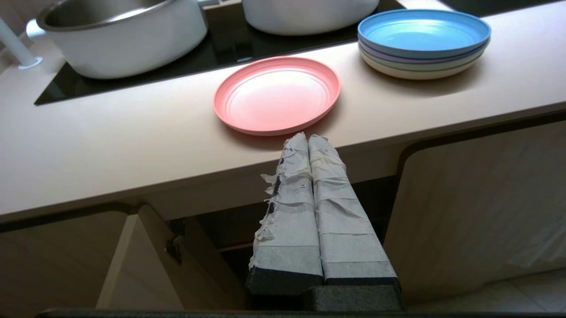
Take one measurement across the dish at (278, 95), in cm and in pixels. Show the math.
True size ≈ 19.3 cm
Edges: (213, 102), (340, 90)
Size in the image = √((340 - 213)² + (102 - 90)²) = 128 px
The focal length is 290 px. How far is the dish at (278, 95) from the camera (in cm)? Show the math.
Depth = focal length × true size / size in the image = 290 × 19.3 / 128 = 43.7 cm
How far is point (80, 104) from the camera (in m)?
0.53
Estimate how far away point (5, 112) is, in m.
0.54
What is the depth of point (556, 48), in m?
0.46
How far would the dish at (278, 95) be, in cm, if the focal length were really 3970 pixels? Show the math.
Depth = focal length × true size / size in the image = 3970 × 19.3 / 128 = 598.6 cm
